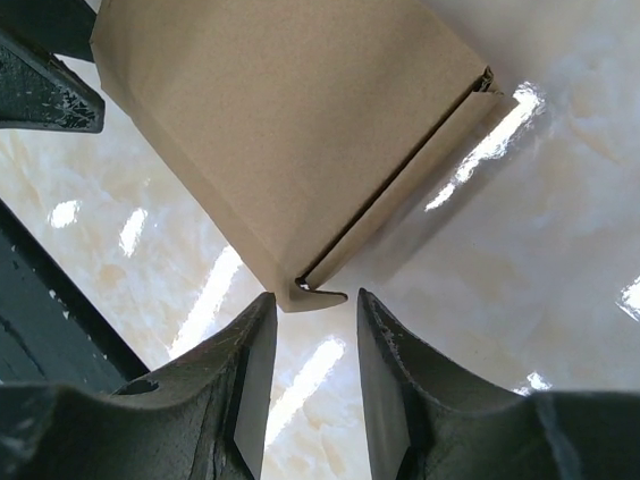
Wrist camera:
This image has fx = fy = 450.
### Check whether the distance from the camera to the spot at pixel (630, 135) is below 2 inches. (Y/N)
N.

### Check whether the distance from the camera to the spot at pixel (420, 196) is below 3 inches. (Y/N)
N.

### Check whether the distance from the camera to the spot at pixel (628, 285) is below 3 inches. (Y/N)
N.

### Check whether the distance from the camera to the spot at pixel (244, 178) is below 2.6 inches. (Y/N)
N.

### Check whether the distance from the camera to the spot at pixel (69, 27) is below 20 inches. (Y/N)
Y.

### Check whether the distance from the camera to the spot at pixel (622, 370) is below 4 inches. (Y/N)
N.

